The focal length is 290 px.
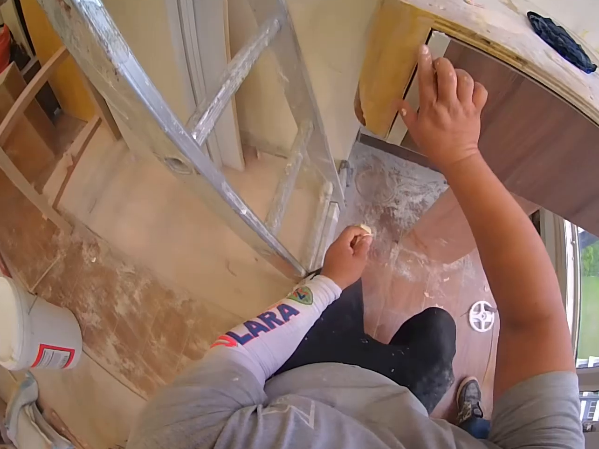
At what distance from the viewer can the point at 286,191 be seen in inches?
23.00

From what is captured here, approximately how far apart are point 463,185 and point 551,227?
0.98m

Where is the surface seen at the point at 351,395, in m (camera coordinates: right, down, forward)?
(0.060, 0.227, 0.323)

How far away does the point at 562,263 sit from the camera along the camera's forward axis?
735 mm

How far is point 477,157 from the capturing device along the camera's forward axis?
0.31m

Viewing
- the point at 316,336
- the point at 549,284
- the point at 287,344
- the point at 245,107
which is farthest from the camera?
the point at 245,107

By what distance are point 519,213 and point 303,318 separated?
0.37 metres

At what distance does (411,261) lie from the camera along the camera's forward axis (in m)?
0.97

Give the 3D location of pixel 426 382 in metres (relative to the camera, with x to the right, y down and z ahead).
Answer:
(0.250, 0.335, 0.484)

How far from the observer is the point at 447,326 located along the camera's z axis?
1.971 ft

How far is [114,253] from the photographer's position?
3.101ft

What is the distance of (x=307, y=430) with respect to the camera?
0.21 metres

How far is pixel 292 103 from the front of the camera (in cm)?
59.7

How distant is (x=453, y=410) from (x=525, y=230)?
0.84m

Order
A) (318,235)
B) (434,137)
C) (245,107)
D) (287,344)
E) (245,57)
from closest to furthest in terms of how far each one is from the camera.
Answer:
(434,137), (245,57), (287,344), (318,235), (245,107)

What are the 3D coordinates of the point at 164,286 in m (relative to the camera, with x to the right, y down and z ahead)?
(-0.482, 0.221, 0.919)

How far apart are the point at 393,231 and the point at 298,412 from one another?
0.86 metres

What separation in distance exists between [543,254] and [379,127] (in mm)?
328

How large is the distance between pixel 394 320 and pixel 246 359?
65.0 cm

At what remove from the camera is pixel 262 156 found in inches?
43.95

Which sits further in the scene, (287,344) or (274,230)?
(274,230)

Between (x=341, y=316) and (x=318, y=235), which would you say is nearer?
(x=341, y=316)
